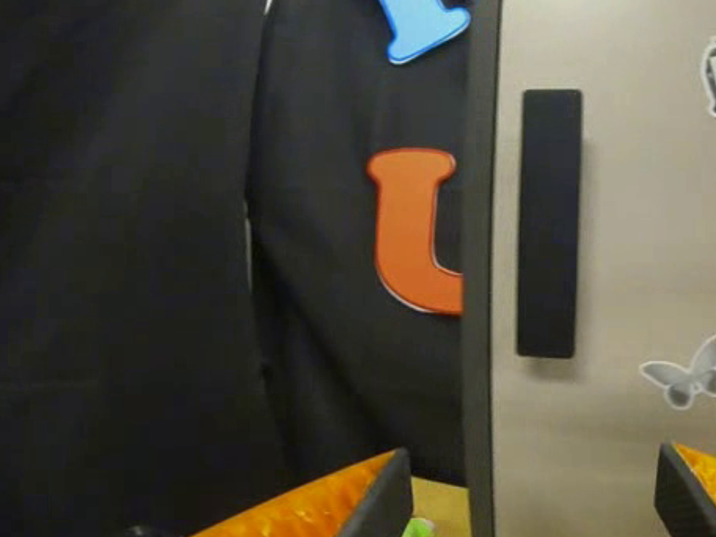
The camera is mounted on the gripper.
What's the range from the camera to the point at column 435, row 143?
(A) 403.6 cm
(B) 87.3 cm
(C) 187.8 cm
(B)
Which of the two, the point at column 168, row 129 or the point at column 284, row 383, is further from the camera?
(A) the point at column 284, row 383
(B) the point at column 168, row 129
(A)
If I'm looking through this camera, how far away is the point at column 223, row 498?
(A) 43.3 cm
(B) 94.9 cm
(B)
